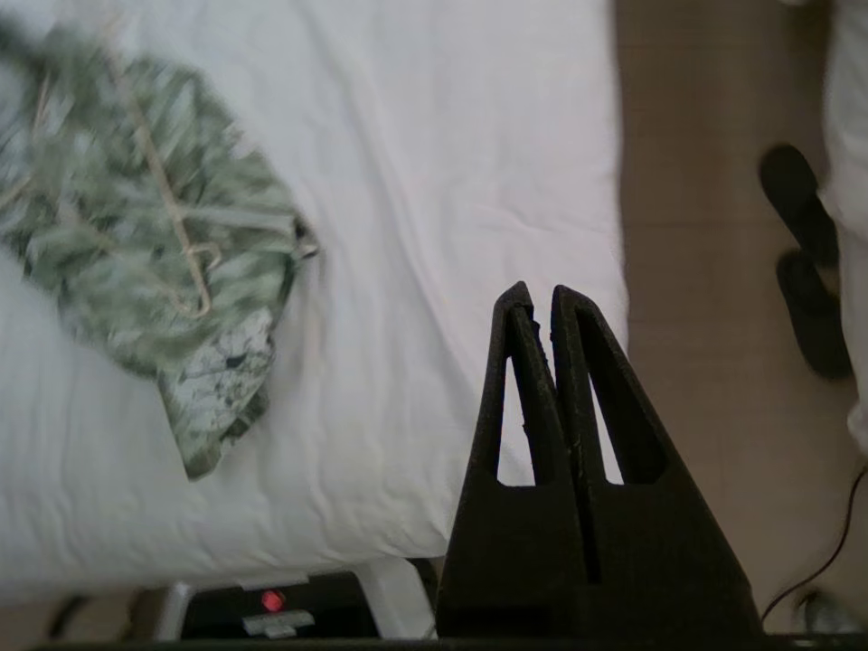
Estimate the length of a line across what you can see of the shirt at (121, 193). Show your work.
True span ≈ 24.8 cm
Endpoints: (24, 271), (226, 110)
Span in pixels = √((226 - 24)² + (271 - 110)²) = 258 px
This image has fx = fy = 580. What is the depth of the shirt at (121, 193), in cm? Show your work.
Depth = focal length · true span / span in pixels = 580 · 24.8 / 258 = 55.8 cm
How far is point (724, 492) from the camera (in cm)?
120.1
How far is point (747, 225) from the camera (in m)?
1.272
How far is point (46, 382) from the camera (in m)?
0.579
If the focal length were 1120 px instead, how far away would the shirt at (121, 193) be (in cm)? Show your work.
Depth = focal length · true span / span in pixels = 1120 · 24.8 / 258 = 107.7 cm
